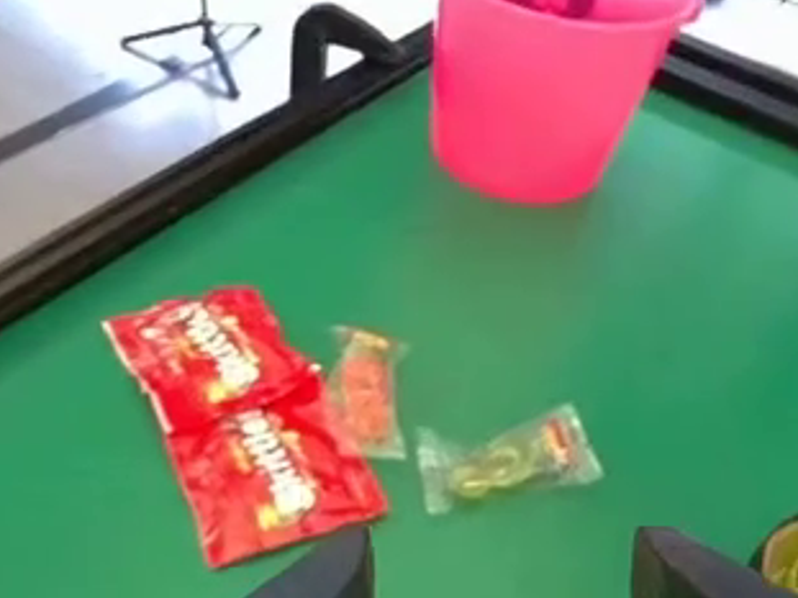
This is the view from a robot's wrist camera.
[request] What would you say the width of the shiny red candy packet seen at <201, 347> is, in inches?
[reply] The shiny red candy packet seen at <201, 347>: about 2.7 in.
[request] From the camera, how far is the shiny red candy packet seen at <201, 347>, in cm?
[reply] Its depth is about 37.8 cm.
